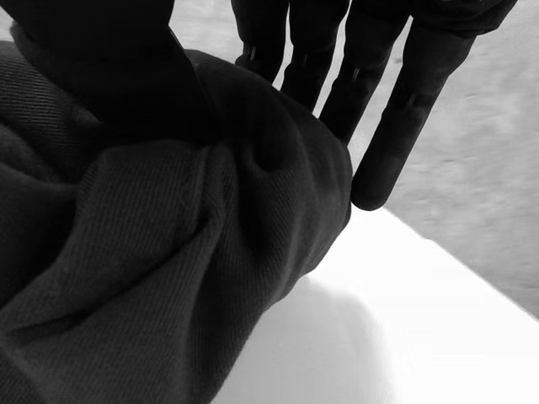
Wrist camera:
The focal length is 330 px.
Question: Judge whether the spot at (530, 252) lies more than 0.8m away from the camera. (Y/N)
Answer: N

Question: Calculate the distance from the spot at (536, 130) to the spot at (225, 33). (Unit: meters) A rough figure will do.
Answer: ~0.49m

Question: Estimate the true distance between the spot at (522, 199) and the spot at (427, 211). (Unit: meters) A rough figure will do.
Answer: ~0.15m

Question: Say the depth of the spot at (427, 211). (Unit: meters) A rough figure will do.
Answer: ~0.53m

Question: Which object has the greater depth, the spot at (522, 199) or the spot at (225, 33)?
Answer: the spot at (522, 199)

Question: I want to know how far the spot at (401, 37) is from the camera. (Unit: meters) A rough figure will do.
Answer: ~0.46m

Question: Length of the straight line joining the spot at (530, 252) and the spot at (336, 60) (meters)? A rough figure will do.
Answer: ~0.46m

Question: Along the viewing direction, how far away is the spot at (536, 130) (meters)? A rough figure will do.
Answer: ~0.50m

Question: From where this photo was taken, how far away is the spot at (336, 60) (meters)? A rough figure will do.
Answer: ~0.47m

